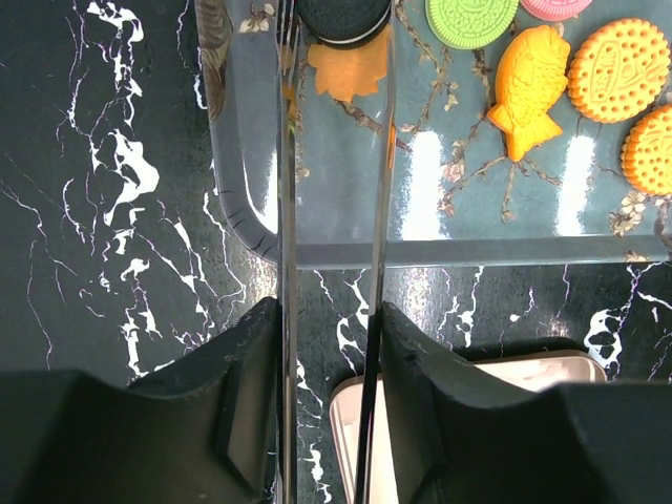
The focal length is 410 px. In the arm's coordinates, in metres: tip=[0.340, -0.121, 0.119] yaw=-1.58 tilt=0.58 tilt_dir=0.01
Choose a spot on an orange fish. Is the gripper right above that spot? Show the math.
Orange fish: pixel (528, 89)
Spot straight below the gripper: (336, 240)
Error right in the image: about 0.094 m
Error up in the image: about 0.084 m
Image right, in the arm's axes = (cos(yaw), sin(yaw)) = (cos(-1.58), sin(-1.58)) = (-0.009, -1.000)
Image up, in the arm's axes = (-sin(yaw), cos(yaw)) = (1.000, -0.009)
Move = error right * image right + error up * image up = 0.094 * (-0.009, -1.000) + 0.084 * (1.000, -0.009) = (0.083, -0.095) m
Goal = tip + move = (0.340, -0.121) + (0.083, -0.095) = (0.423, -0.216) m
Length of the move = sqrt(0.083^2 + (-0.095)^2) = 0.126 m
Lined up (within 0.02 m)? 0.126 >= 0.02, so no
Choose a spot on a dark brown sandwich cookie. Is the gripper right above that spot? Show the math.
Dark brown sandwich cookie: pixel (344, 19)
Spot straight below the gripper: (336, 240)
Error right in the image: about 0.003 m
Error up in the image: about 0.113 m
Image right, in the arm's axes = (cos(yaw), sin(yaw)) = (cos(-1.58), sin(-1.58)) = (-0.009, -1.000)
Image up, in the arm's axes = (-sin(yaw), cos(yaw)) = (1.000, -0.009)
Move = error right * image right + error up * image up = 0.003 * (-0.009, -1.000) + 0.113 * (1.000, -0.009) = (0.113, -0.004) m
Goal = tip + move = (0.340, -0.121) + (0.113, -0.004) = (0.453, -0.125) m
Length of the move = sqrt(0.113^2 + (-0.004)^2) = 0.113 m
Lined up (within 0.02 m)? 0.113 >= 0.02, so no
